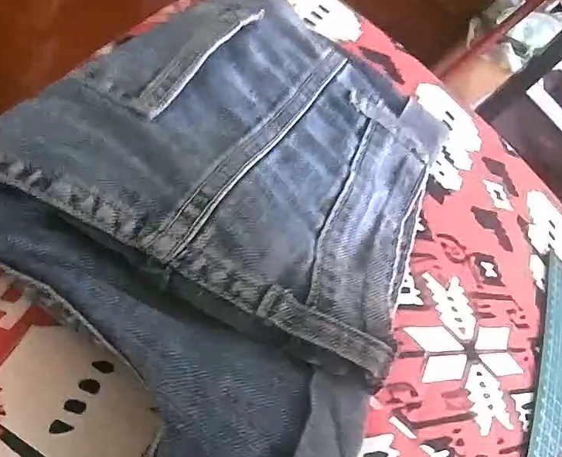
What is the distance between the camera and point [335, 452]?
205 millimeters

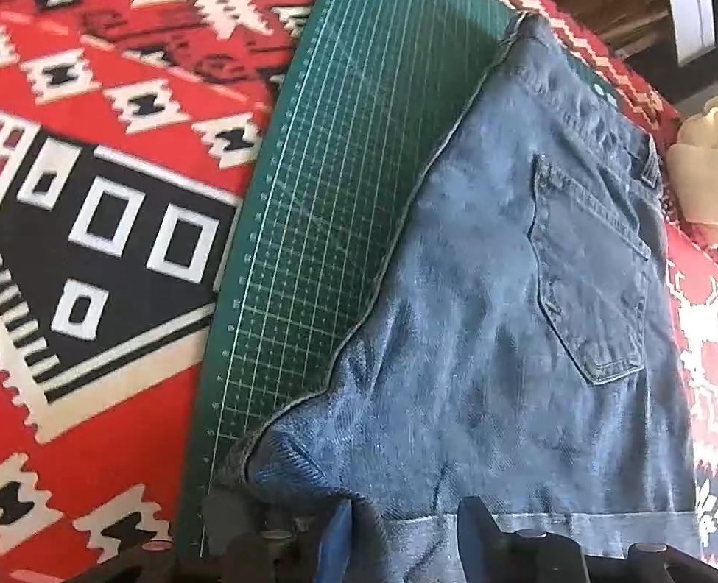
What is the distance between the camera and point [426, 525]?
195 millimeters

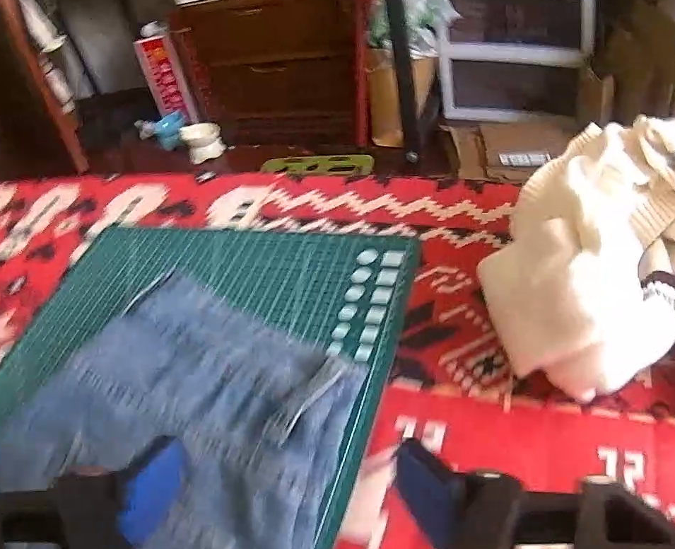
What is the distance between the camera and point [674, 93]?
981 millimeters

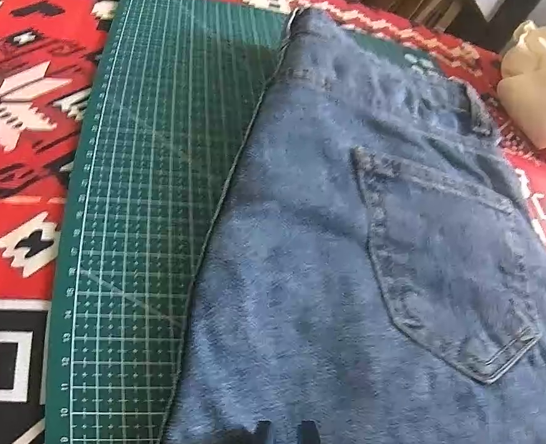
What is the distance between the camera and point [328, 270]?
211 millimeters

